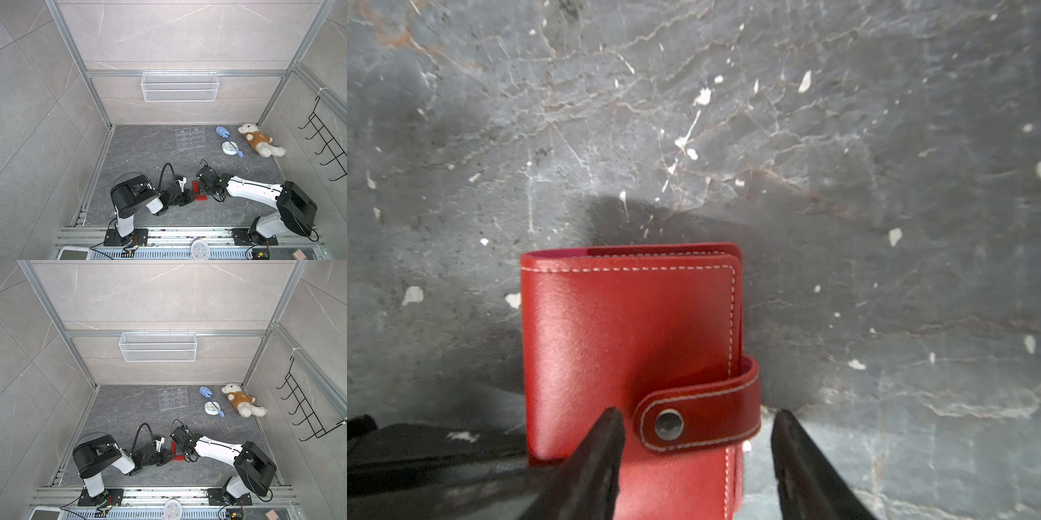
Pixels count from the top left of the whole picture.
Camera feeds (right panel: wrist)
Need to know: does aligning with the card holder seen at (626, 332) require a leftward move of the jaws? yes
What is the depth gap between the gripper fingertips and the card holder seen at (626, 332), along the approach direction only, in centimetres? Roughly 1.5cm.
